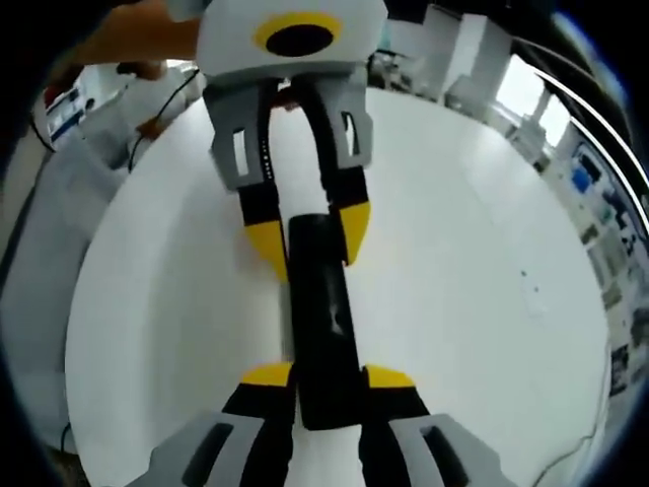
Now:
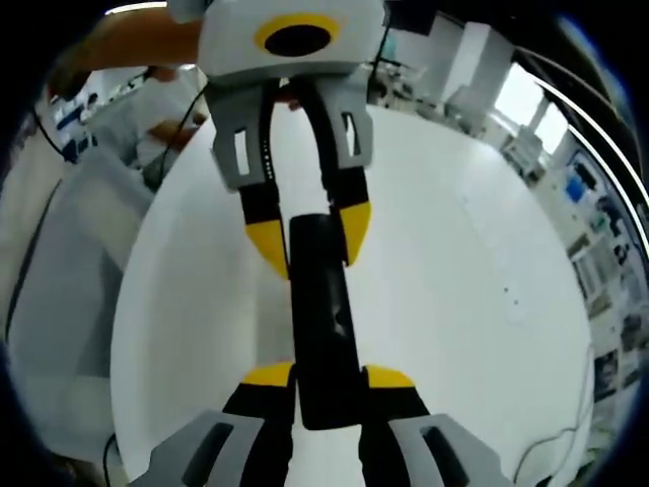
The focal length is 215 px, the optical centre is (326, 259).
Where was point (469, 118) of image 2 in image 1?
[469, 109]
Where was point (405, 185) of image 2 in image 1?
[391, 151]
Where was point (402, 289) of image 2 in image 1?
[381, 268]
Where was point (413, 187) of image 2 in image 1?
[401, 154]
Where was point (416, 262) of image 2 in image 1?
[403, 234]
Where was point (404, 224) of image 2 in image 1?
[387, 190]
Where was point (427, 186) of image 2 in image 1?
[419, 154]
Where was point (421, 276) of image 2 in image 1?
[410, 252]
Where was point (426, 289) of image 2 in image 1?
[417, 269]
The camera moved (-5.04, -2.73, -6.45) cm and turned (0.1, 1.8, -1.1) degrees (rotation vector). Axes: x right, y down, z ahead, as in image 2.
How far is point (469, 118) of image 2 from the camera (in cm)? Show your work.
Match in image 1: (469, 109)
Lens distortion: too large to triangulate
Estimated depth ≈ 135.5 cm
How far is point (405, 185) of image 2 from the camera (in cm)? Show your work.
Match in image 1: (391, 151)
Lens distortion: too large to triangulate
Estimated depth ≈ 35.8 cm
